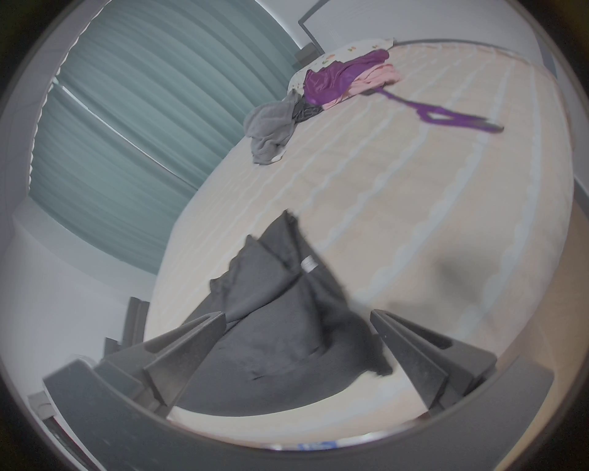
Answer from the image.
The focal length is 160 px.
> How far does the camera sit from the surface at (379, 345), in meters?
Approximately 0.096 meters.
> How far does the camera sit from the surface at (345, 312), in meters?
Approximately 0.124 meters.
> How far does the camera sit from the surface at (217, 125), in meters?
Approximately 1.211 meters.
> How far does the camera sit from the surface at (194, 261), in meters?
Approximately 0.447 meters.
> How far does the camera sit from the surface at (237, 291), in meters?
Approximately 0.232 meters.
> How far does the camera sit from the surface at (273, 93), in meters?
Approximately 1.200 meters.
